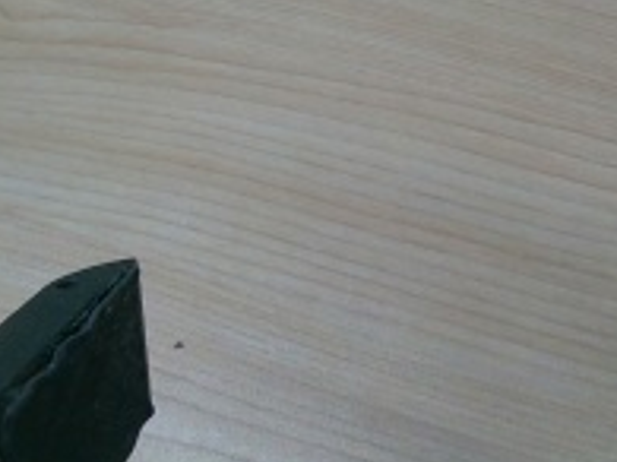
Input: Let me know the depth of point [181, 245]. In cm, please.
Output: 18.0
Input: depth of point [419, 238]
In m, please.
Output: 0.174
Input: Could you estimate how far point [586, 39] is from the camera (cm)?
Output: 21.6
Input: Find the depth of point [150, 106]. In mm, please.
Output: 214
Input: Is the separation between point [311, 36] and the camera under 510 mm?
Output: yes
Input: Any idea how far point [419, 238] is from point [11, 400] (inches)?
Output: 4.8
